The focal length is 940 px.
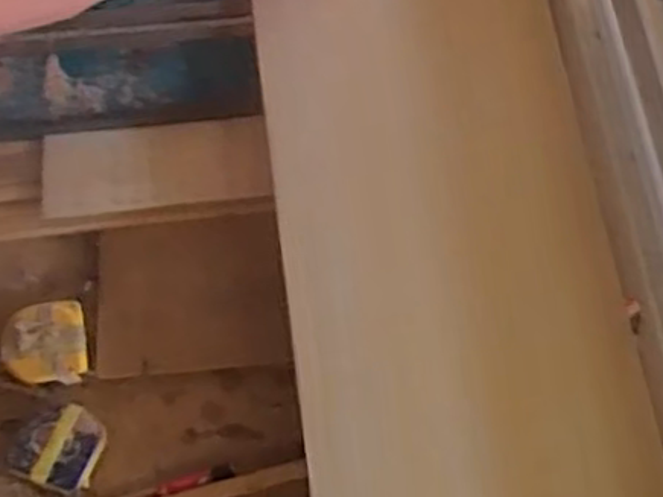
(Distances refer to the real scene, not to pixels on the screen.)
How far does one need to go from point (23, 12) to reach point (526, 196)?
376 mm

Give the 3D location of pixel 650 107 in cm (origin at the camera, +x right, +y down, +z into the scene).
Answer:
(21.2, -9.4, 62.1)

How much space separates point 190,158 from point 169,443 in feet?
0.661

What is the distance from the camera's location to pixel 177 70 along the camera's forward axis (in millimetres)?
704

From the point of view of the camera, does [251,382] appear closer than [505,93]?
Yes

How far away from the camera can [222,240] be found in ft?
2.193

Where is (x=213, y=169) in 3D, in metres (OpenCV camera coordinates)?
(-0.085, -0.057, 0.681)

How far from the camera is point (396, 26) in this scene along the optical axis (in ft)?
2.357

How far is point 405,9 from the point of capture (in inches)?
28.22

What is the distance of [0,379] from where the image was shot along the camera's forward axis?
2.114 feet

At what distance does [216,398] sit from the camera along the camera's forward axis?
64.3cm

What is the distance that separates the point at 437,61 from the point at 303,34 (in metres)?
0.104

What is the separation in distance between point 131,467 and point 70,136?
0.243 m

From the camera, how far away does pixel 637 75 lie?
0.631 m

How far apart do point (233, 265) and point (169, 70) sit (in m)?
0.158

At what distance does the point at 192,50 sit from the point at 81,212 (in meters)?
0.147

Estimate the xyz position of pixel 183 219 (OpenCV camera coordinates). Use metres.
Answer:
(-0.105, -0.021, 0.674)

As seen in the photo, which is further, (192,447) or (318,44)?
(318,44)

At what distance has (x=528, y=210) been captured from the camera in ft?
2.310

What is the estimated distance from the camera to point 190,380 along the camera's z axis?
25.44 inches

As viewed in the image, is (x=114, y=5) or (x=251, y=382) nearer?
(x=251, y=382)
